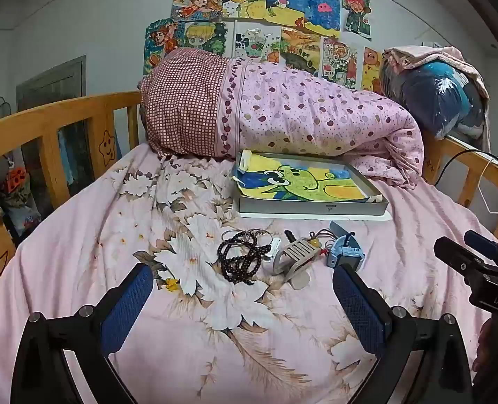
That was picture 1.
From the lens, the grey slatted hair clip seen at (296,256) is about 24.0 cm away.
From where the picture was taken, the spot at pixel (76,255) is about 21.6 cm away.
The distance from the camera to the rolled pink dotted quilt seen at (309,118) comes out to 53.5 cm.
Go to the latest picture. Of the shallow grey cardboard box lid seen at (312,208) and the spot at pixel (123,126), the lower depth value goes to the shallow grey cardboard box lid seen at (312,208).
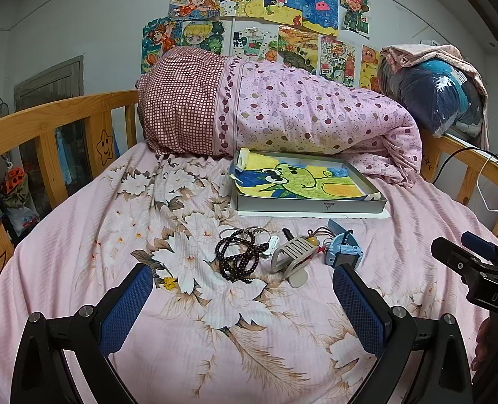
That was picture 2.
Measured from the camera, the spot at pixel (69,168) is 121.7 cm away.
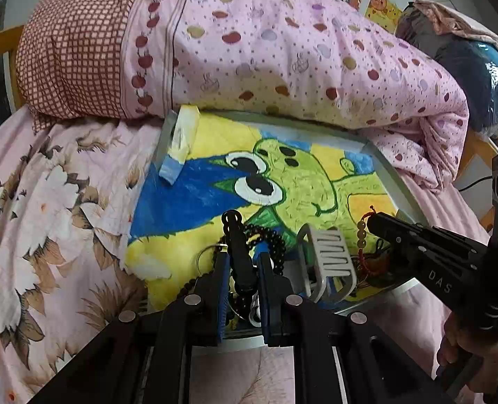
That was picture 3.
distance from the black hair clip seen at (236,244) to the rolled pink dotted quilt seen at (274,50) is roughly 20.3 cm
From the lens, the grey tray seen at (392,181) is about 30.4 cm away.
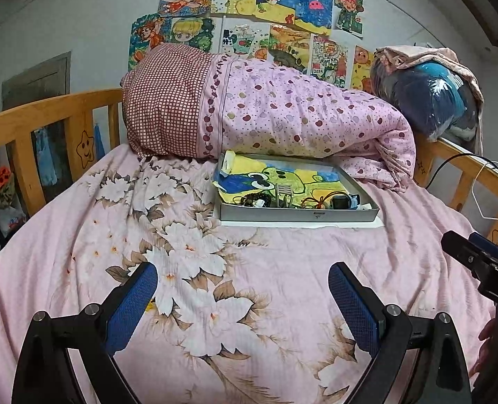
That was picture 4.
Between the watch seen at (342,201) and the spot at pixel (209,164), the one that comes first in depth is the watch seen at (342,201).
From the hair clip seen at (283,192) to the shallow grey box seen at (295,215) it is 4.7 cm.
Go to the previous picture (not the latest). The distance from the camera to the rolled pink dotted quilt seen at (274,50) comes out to 18.9 cm.
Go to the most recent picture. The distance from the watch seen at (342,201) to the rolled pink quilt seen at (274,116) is 26.5 cm.
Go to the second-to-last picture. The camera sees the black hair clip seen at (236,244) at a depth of 12.6 cm.
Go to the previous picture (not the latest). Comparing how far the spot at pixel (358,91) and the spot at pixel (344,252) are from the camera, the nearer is the spot at pixel (344,252).
